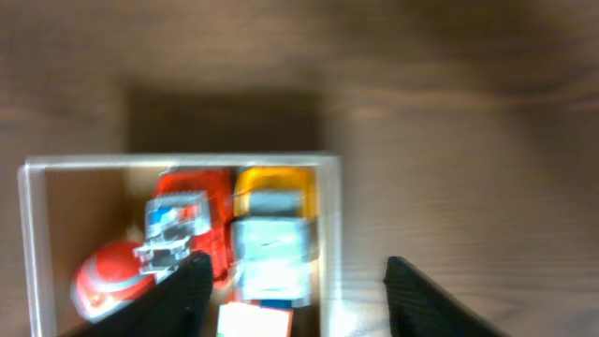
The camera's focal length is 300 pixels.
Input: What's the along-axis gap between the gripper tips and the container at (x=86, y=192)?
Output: 0.137 m
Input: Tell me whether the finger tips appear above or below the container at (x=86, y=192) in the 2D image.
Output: below
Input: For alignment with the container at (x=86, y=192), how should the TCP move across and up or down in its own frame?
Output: left by 0.168 m, down by 0.047 m
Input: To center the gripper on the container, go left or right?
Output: left
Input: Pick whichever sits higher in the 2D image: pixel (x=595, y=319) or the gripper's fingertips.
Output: the gripper's fingertips
